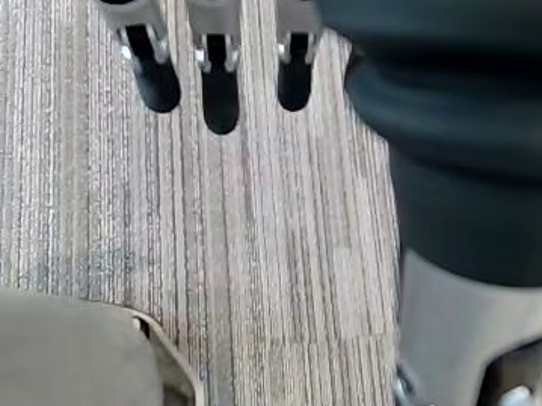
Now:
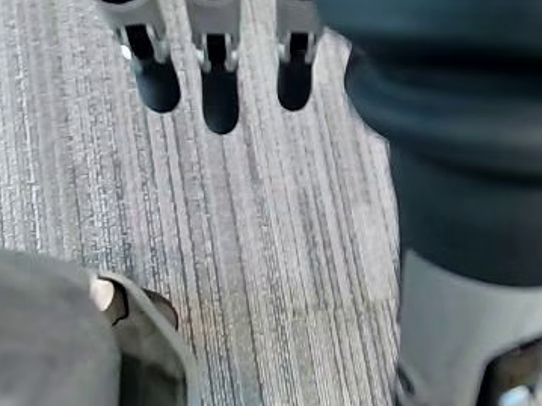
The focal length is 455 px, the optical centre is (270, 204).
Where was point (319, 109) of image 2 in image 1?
[313, 159]
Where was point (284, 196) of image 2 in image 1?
[274, 236]
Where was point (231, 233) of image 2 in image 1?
[223, 265]
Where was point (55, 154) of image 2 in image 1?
[73, 182]
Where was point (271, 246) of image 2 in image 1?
[257, 280]
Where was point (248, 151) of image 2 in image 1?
[245, 192]
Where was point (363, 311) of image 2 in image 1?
[334, 347]
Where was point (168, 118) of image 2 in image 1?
[177, 156]
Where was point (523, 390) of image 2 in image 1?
on the gripper
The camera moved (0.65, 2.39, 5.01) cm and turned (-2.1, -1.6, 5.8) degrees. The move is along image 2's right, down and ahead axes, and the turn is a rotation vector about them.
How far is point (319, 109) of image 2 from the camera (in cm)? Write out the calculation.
Match in image 1: (313, 159)
Lens distortion: small
Without the rotation = (313, 159) rotated by (2.1, 1.6, -5.8) degrees = (320, 137)
Disparity in y = 137 − 109 = 28 px
Pixels from centre = 137 − 204 = -67 px
Depth = (focal length × move down − pixels from centre × move ahead) ÷ disparity = (455 × 2.39 − (-67) × 5.01) ÷ 28 = (1087.45 − (-335.67)) ÷ 28 = 1423.12 ÷ 28 = 50.8 cm
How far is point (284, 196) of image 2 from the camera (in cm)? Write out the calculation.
Match in image 1: (274, 236)
Lens distortion: small
Without the rotation = (274, 236) rotated by (2.1, 1.6, -5.8) degrees = (289, 218)
Disparity in y = 218 − 196 = 22 px
Pixels from centre = 218 − 204 = 14 px
Depth = (focal length × move down − pixels from centre × move ahead) ÷ disparity = (455 × 2.39 − 14 × 5.01) ÷ 22 = (1087.45 − 70.14) ÷ 22 = 1017.31 ÷ 22 = 46.2 cm
